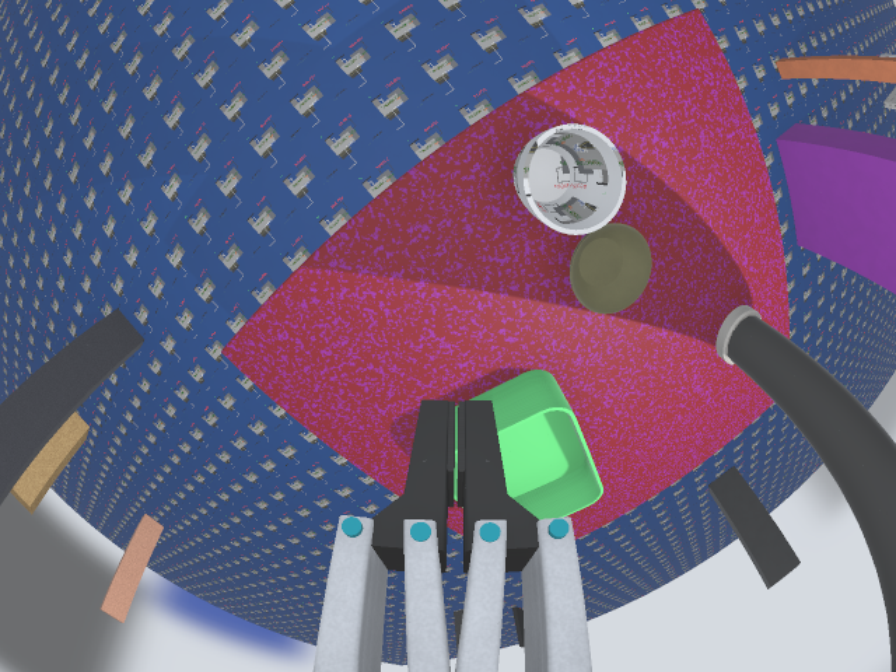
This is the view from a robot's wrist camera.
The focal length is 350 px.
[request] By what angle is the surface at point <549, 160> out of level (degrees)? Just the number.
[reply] 0
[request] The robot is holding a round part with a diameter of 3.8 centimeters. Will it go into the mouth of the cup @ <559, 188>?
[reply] Yep.
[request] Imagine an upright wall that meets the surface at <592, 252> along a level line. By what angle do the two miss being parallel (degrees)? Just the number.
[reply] 88
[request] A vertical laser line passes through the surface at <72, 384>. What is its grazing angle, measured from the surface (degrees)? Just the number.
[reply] 0
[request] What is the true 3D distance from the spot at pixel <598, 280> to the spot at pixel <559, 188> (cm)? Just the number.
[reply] 10.8
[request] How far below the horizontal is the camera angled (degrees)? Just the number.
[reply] 62
